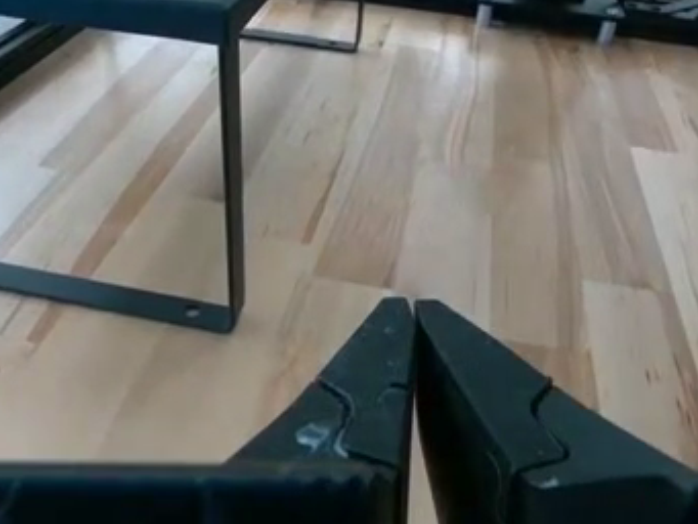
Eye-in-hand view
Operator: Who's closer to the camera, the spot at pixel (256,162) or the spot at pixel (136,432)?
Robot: The spot at pixel (136,432)
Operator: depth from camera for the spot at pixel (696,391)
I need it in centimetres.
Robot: Roughly 27.3 cm
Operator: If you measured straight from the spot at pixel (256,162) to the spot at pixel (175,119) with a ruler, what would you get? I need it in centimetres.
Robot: Roughly 7.3 cm
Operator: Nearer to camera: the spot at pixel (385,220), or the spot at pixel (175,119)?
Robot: The spot at pixel (385,220)
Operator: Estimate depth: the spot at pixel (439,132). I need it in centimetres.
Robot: Roughly 42.7 cm
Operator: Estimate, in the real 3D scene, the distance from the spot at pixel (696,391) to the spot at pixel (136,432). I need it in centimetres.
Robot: Roughly 22.2 cm
